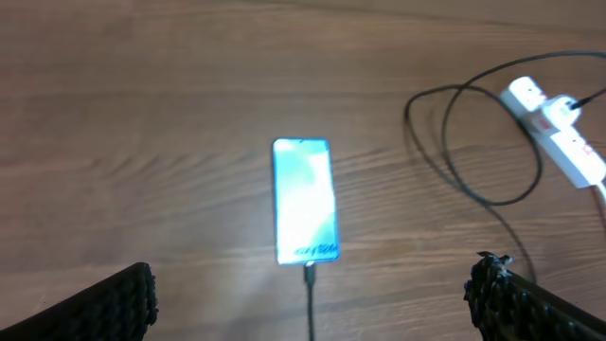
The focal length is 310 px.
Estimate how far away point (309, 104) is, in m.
0.441
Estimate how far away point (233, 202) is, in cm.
37.2
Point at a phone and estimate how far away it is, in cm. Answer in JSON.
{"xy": [304, 188], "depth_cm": 39.0}
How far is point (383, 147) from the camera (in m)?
0.446
